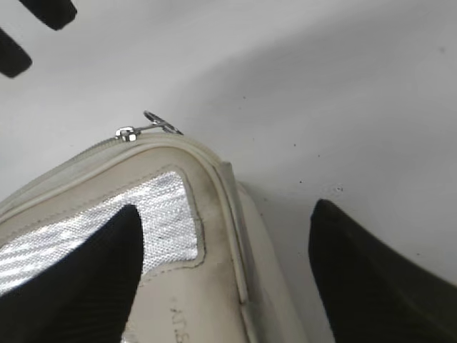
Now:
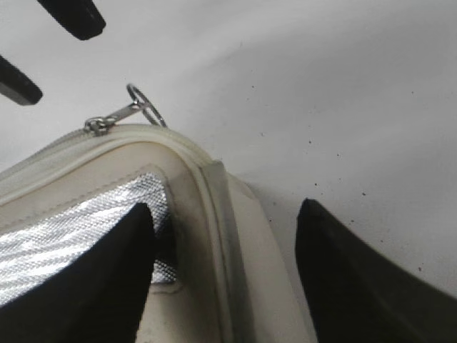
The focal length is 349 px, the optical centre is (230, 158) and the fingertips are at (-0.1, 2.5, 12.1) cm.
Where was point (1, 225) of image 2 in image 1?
[41, 218]
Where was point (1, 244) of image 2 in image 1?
[42, 235]
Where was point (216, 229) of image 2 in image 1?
[230, 214]
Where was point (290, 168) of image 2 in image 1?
[277, 168]
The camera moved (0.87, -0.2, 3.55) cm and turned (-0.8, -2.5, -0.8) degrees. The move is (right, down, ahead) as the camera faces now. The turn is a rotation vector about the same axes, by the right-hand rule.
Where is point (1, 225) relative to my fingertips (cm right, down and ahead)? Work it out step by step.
In image 1: (41, 218)
Lens distortion: small
With the camera's turn undone = (41, 218) rotated by (0.8, 2.5, 0.8) degrees = (60, 209)
Shift in x = 60 − 1 = 59 px
Pixels from centre = 60 − 230 = -170 px
Depth = (focal length × move right − pixels from centre × move ahead) / shift = (349 × 0.87 − (-170) × 3.55) / 59 = (303.63 − (-603.5)) / 59 = 907.13 / 59 = 15.4 cm
Right of the camera = (x − centre x) × depth / focal length = (1 − 230) × 15.4 / 349 = -10.1 cm
Down from the camera = (y − centre y) × depth / focal length = (225 − 158) × 15.4 / 349 = 3.0 cm
Offset = (right, down, depth) − fingertips = (-10.1, 3.0, 15.4) − (-0.1, 2.5, 12.1) = (-10.0, 0.5, 3.3) cm
Between the fingers? no
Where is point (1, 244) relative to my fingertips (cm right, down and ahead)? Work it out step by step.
In image 1: (42, 235)
Lens distortion: small
With the camera's turn undone = (42, 235) rotated by (0.8, 2.5, 0.8) degrees = (61, 226)
Shift in x = 61 − 1 = 60 px
Pixels from centre = 61 − 230 = -169 px
Depth = (focal length × move right − pixels from centre × move ahead) / shift = (349 × 0.87 − (-169) × 3.55) / 60 = (303.63 − (-599.95)) / 60 = 903.58 / 60 = 15.1 cm
Right of the camera = (x − centre x) × depth / focal length = (1 − 230) × 15.1 / 349 = -9.9 cm
Down from the camera = (y − centre y) × depth / focal length = (244 − 158) × 15.1 / 349 = 3.7 cm
Offset = (right, down, depth) − fingertips = (-9.9, 3.7, 15.1) − (-0.1, 2.5, 12.1) = (-9.8, 1.2, 3.0) cm
Between the fingers? no
